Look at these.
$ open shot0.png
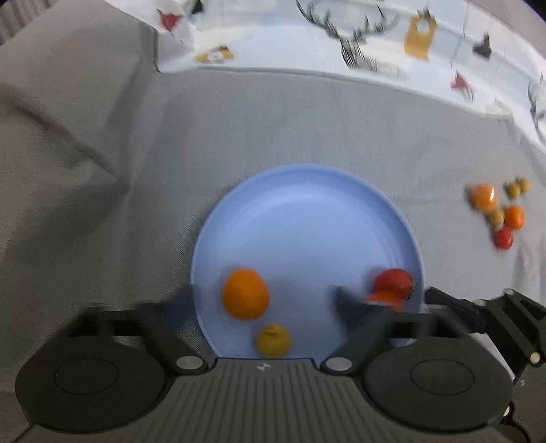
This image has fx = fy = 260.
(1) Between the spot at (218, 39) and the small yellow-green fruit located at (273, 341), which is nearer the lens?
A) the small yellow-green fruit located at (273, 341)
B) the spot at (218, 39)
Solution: A)
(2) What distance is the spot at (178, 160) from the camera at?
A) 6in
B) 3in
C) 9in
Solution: C)
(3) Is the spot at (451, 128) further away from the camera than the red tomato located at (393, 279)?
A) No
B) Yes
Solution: B)
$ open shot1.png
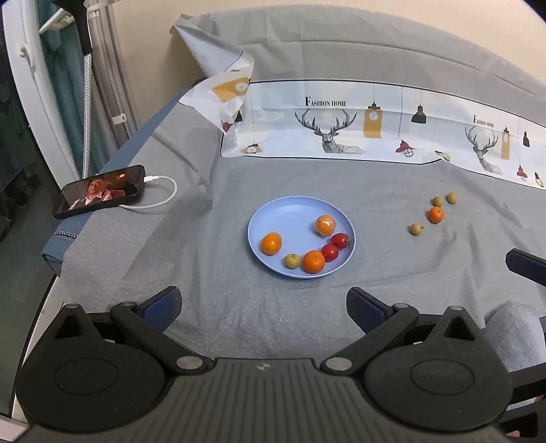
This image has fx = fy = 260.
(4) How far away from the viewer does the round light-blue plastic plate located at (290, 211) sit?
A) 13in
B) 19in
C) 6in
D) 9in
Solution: B)
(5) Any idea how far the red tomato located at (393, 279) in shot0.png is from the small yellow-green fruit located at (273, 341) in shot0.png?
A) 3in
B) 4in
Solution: B)
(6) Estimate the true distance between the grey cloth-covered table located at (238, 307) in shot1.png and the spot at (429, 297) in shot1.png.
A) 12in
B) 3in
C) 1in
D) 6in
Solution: A)
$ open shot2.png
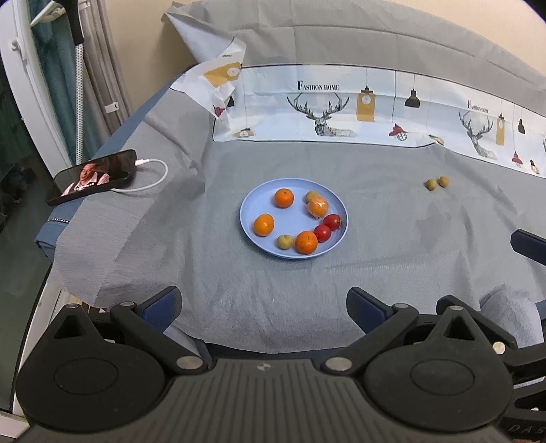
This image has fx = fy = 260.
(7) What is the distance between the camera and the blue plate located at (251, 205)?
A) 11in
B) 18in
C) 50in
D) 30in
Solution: B)
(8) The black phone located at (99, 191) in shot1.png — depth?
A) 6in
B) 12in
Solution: B)
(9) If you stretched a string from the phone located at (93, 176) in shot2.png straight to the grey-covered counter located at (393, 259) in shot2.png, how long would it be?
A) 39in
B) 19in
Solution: B)
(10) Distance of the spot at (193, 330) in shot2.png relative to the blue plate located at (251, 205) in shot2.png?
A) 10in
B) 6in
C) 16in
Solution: A)
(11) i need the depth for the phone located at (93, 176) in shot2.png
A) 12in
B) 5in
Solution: A)
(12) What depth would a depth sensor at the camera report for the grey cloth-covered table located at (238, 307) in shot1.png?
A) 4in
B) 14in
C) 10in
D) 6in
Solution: B)
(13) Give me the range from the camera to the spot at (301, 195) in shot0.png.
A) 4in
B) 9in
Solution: B)
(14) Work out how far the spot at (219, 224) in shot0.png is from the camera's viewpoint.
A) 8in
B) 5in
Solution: A)
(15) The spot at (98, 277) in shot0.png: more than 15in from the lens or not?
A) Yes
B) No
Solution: B)
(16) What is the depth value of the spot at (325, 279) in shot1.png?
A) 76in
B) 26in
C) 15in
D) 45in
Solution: C)
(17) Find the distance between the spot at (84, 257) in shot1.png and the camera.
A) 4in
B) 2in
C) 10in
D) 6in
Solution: C)
